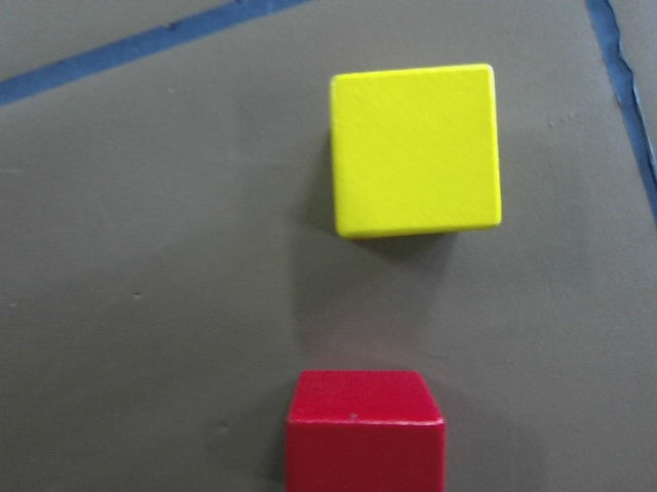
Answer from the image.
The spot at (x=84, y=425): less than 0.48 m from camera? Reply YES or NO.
YES.
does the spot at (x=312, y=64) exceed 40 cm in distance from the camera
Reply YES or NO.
NO.
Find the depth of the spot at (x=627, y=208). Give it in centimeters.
19
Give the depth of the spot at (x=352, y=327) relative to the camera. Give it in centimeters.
19
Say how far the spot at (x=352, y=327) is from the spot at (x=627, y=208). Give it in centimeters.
12
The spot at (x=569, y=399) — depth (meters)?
0.19
